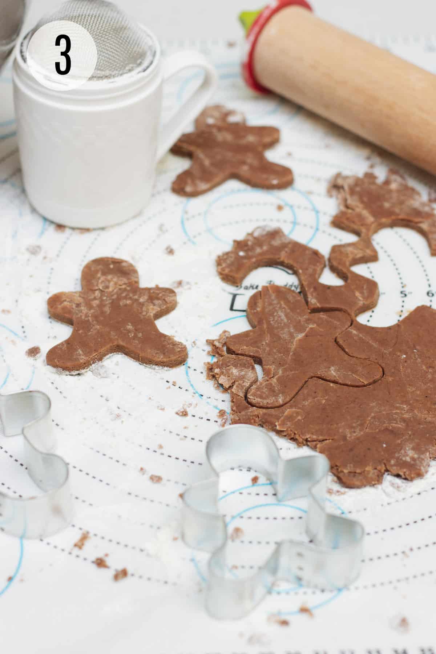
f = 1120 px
the metal cookie cutter near column 287, row 555 depth (from camera): 49.4 centimeters.
the gingerbread man dough cutout near column 113, row 320 distance from viewpoint: 58.3 centimeters.
the metal cookie cutter near column 287, row 555 width, estimated: 7.4 centimeters.
